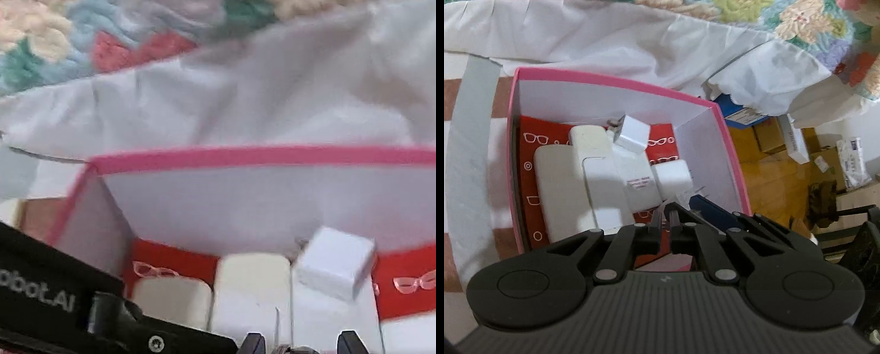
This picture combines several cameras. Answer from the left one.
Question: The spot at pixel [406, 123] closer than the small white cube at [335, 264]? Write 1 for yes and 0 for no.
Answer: 0

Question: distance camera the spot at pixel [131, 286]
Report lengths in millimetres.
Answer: approximately 299 mm

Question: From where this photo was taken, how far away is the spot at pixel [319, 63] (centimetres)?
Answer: approximately 34.6 cm

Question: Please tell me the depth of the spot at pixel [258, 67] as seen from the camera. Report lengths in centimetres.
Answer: approximately 35.9 cm

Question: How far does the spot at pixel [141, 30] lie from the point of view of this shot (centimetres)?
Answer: approximately 35.2 cm

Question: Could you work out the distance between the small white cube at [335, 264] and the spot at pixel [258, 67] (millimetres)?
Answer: approximately 177 mm

